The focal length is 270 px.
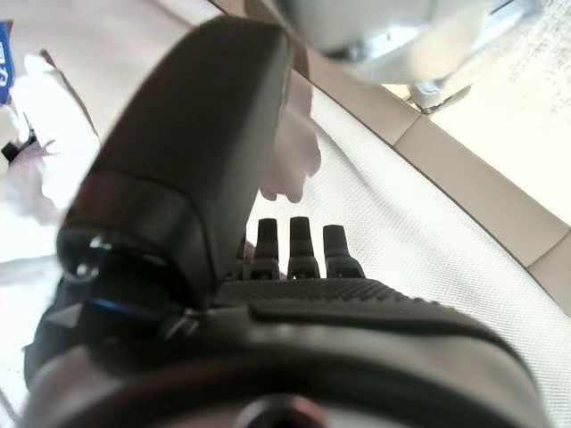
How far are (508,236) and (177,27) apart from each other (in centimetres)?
51.9

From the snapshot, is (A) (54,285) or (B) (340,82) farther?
(B) (340,82)

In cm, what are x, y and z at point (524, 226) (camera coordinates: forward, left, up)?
(34.2, -33.3, -1.9)

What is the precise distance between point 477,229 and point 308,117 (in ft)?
0.828

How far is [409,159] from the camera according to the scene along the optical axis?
0.363 meters

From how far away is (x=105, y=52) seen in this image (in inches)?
13.93

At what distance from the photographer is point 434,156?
36.1cm

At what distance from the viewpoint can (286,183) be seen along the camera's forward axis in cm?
32.2

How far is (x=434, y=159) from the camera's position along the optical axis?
1.181 feet

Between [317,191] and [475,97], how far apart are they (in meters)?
0.422

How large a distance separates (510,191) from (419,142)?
12.9cm

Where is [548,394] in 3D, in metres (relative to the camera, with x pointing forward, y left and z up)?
(0.278, -0.305, -0.196)

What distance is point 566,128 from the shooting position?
460 mm

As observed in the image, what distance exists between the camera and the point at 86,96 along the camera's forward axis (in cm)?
34.7

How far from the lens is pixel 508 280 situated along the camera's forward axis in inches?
12.54

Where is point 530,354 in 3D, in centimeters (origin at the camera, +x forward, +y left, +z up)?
(29.4, -29.6, -15.8)

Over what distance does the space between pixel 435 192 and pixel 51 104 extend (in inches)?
19.83

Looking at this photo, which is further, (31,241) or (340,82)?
(340,82)

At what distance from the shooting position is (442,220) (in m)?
0.340

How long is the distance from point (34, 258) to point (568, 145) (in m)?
0.807
